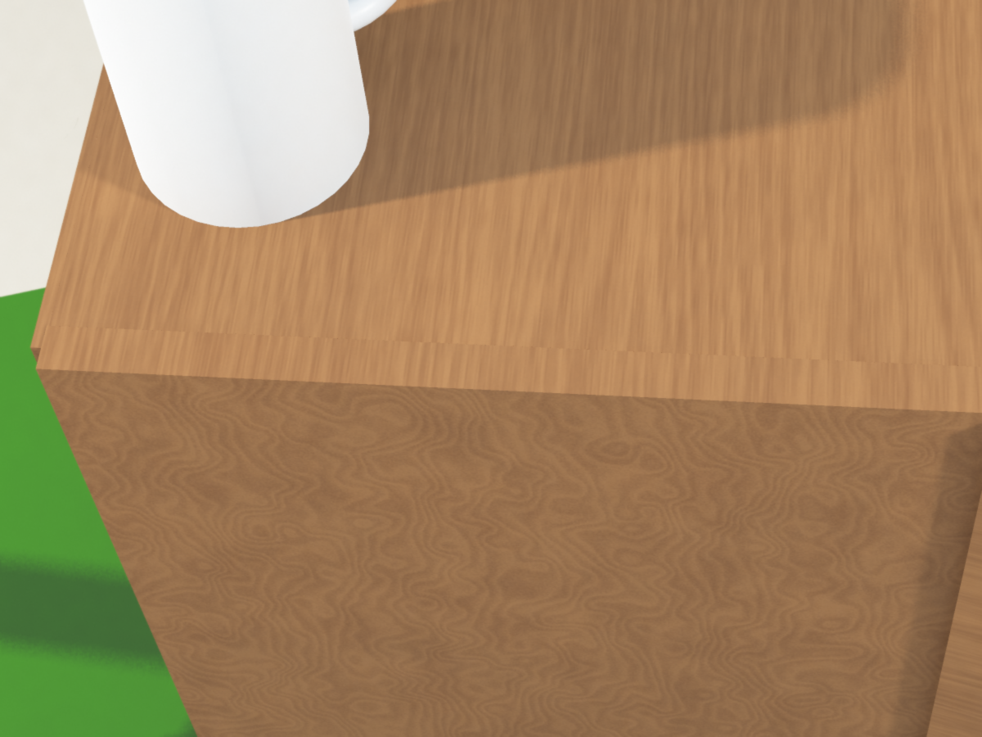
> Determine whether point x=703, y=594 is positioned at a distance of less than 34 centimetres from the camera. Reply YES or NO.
NO
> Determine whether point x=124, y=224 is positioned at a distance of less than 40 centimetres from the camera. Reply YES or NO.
NO
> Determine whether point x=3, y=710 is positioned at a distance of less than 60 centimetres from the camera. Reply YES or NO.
NO
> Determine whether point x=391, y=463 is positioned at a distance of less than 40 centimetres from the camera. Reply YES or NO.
NO
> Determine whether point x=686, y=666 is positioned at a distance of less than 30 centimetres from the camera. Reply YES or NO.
NO
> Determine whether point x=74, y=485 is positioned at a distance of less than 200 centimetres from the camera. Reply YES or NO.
YES
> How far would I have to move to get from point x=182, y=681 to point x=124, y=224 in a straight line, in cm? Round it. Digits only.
22
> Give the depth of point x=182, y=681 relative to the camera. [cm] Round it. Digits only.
83
